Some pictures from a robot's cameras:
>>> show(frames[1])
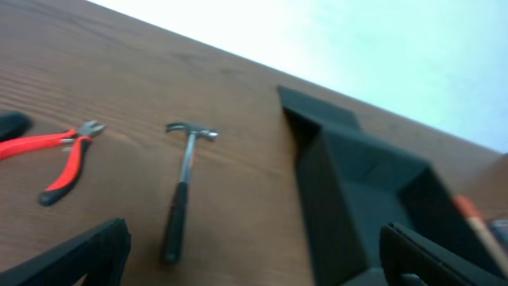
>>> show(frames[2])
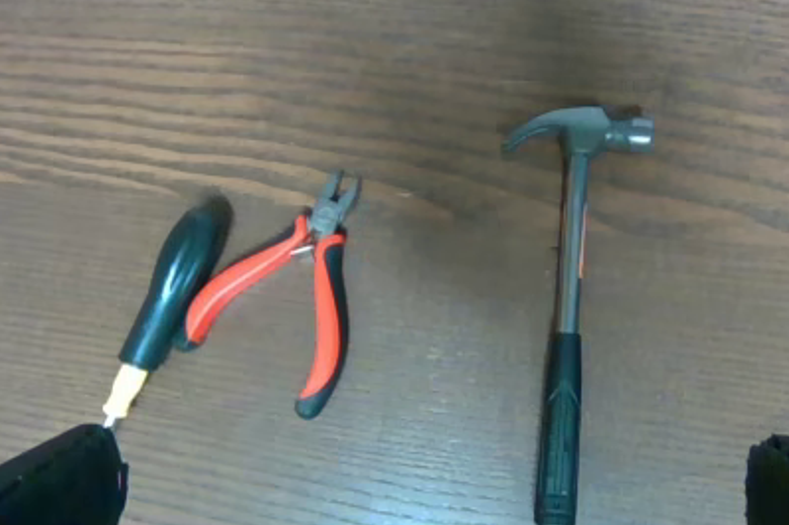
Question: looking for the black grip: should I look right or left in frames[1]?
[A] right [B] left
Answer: B

